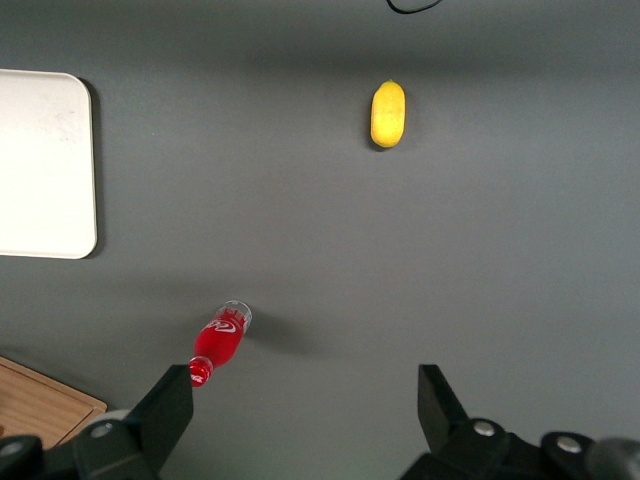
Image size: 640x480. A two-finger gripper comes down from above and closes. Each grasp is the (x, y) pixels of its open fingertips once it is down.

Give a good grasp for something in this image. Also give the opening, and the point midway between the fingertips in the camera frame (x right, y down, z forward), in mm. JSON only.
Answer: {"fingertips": [[363, 115], [407, 116]], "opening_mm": 63, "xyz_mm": [85, -176, 541]}

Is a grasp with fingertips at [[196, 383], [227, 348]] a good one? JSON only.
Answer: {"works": true}

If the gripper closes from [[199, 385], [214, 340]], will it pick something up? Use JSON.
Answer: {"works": true}

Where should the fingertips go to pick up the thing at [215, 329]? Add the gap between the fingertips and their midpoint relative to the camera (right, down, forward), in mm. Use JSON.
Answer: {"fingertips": [[192, 349], [226, 365]], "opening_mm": 45, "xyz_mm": [-137, 140, 457]}

